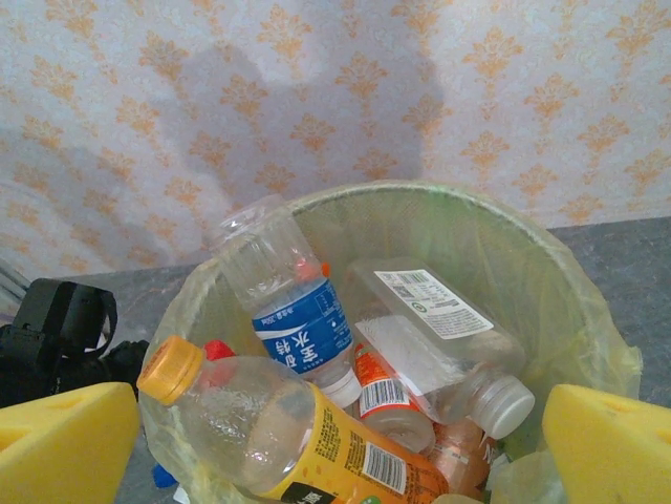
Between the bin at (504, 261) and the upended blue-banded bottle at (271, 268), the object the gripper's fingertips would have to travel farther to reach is the bin.
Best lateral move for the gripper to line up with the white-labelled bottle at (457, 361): right.
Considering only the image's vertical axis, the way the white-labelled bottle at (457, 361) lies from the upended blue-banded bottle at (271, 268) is down.
